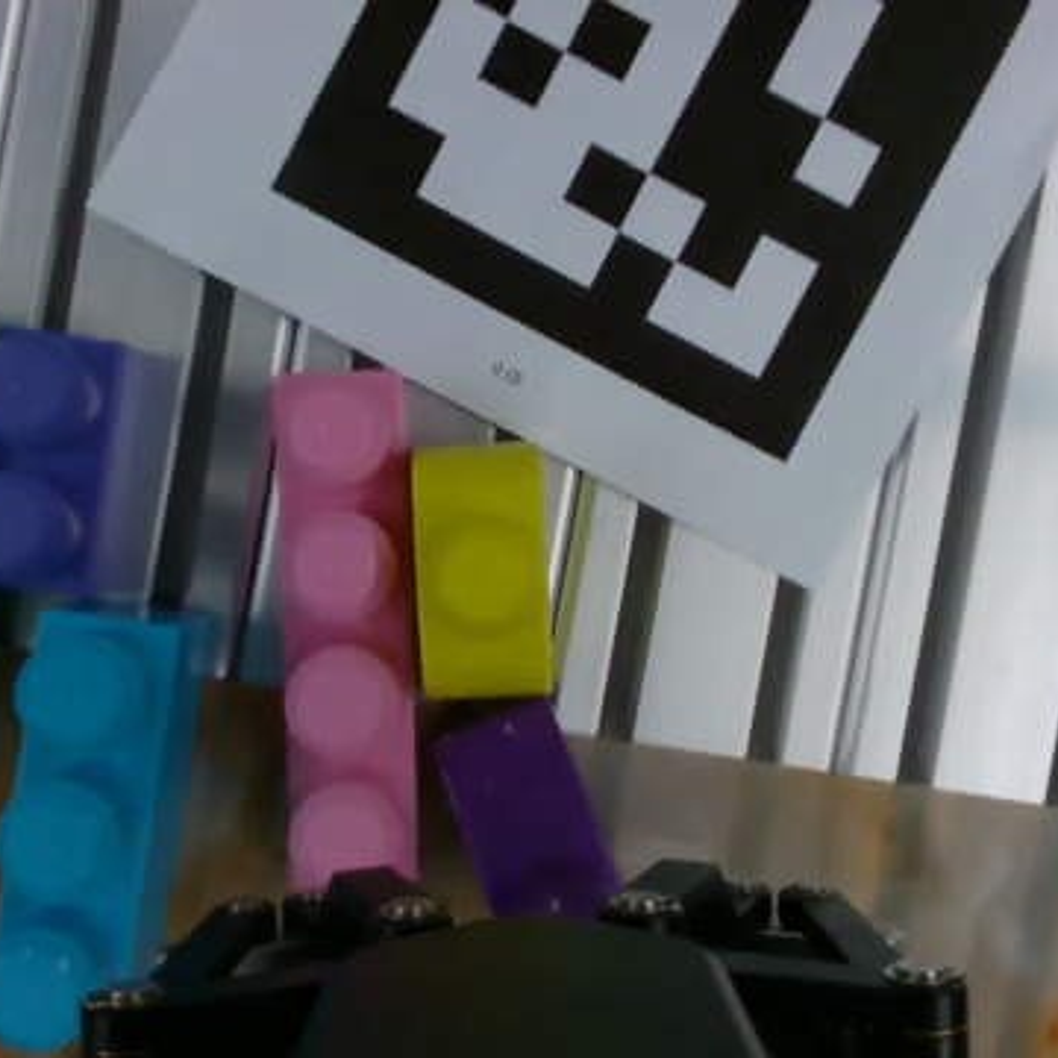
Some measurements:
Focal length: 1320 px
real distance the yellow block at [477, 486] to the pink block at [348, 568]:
4 cm
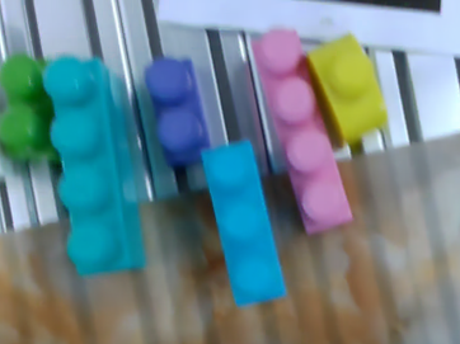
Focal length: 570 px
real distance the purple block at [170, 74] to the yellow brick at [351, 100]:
11 cm
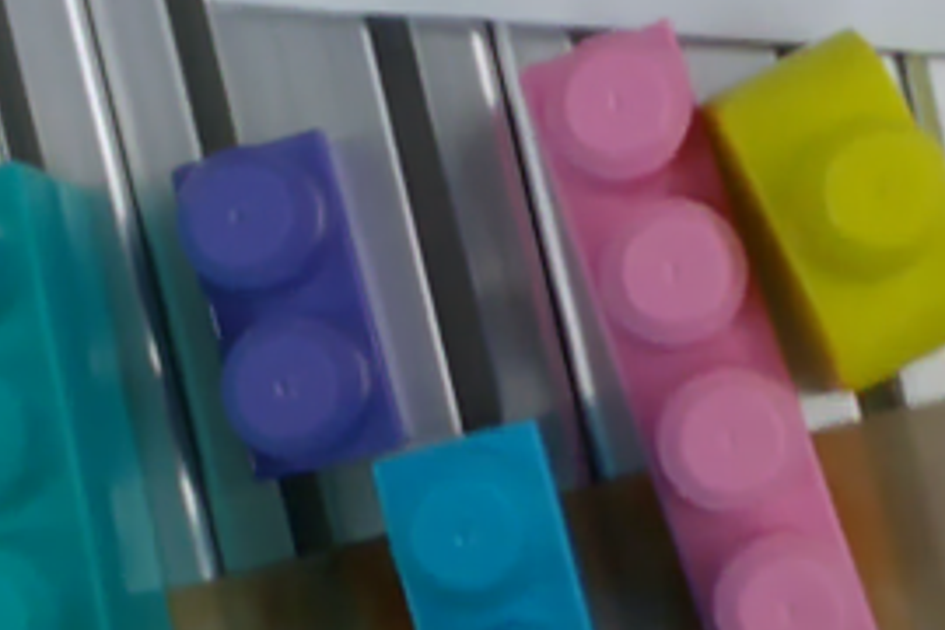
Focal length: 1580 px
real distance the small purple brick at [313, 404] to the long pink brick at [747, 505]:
8 cm
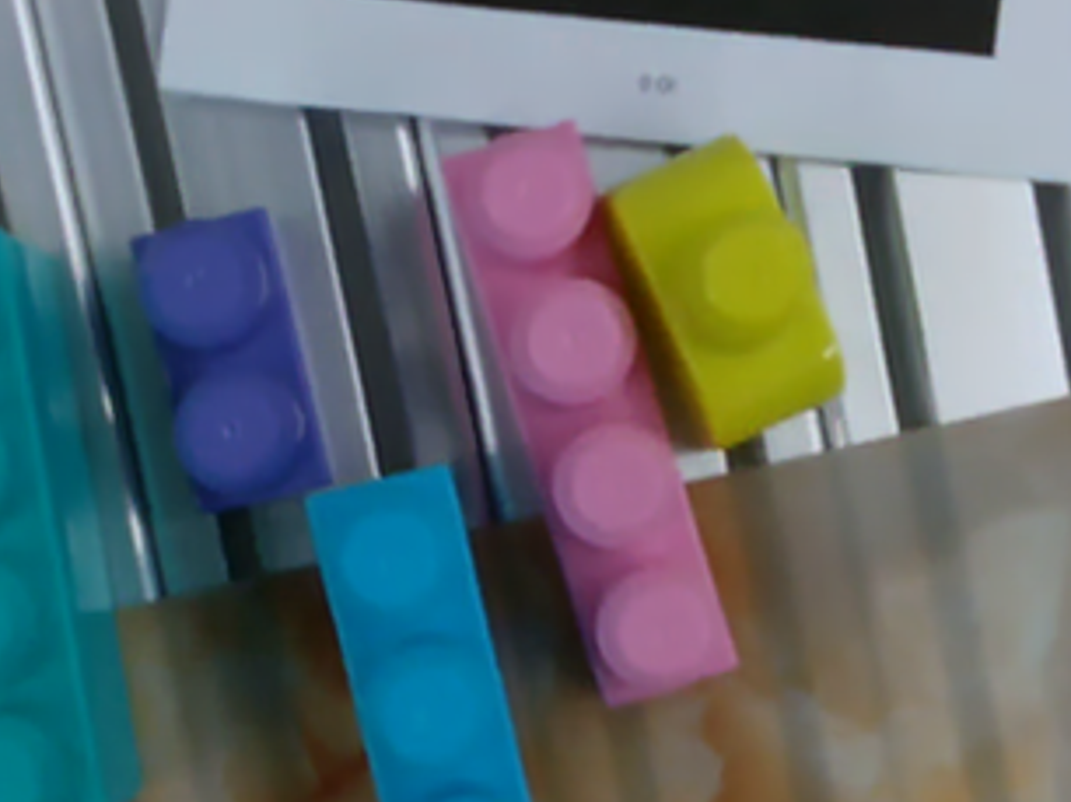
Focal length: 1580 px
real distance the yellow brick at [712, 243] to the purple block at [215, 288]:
10 cm
